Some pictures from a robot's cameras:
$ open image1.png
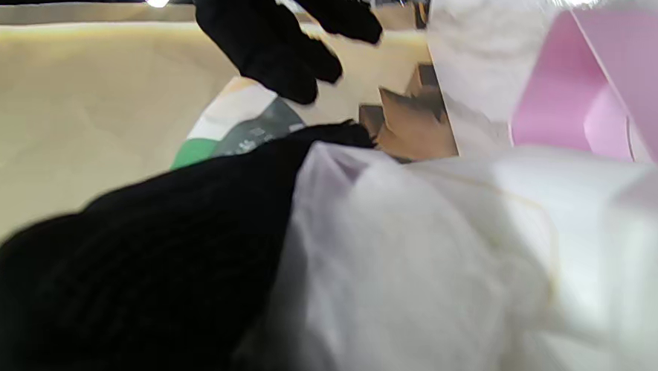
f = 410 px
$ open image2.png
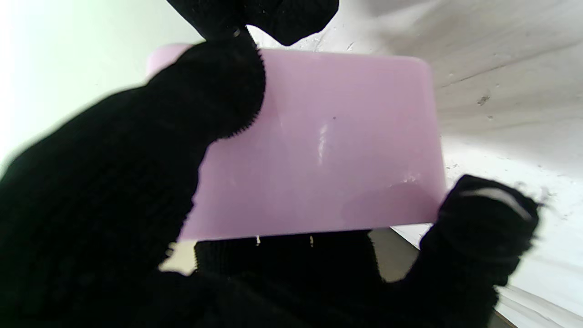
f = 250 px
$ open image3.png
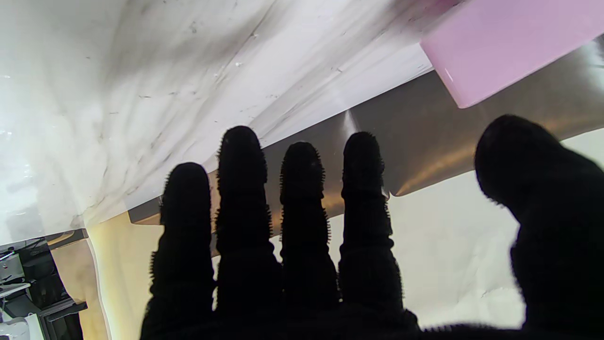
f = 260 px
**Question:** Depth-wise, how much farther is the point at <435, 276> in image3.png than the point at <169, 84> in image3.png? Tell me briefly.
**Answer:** By about 226 millimetres.

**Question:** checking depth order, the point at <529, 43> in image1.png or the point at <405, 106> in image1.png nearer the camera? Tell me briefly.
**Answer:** The point at <529, 43> in image1.png.

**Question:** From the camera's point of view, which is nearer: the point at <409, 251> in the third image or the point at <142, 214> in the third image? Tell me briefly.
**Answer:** The point at <409, 251> in the third image is in front.

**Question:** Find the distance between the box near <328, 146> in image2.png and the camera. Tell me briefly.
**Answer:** The camera is 96 millimetres from the box near <328, 146> in image2.png.

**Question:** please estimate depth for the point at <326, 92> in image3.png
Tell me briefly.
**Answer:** Roughly 343 millimetres.

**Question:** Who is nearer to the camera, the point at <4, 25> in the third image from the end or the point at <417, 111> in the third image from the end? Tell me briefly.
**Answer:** Looks like the point at <417, 111> in the third image from the end.

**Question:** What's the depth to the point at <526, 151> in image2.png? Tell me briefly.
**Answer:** I'd estimate 167 millimetres.

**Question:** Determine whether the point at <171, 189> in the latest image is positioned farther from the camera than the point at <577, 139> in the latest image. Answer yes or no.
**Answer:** No

